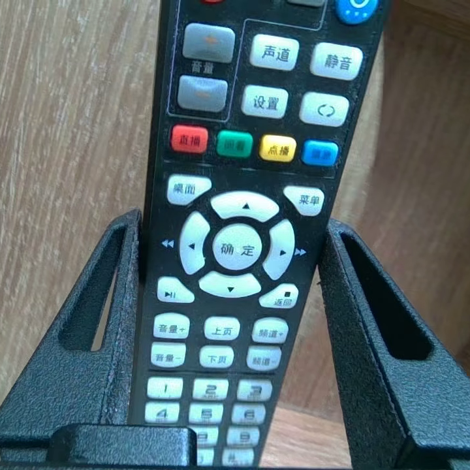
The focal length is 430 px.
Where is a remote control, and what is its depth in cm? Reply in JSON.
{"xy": [266, 59], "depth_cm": 9.9}
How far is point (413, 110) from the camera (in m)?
0.25
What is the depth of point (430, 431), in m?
0.07
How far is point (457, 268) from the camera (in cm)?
28.1
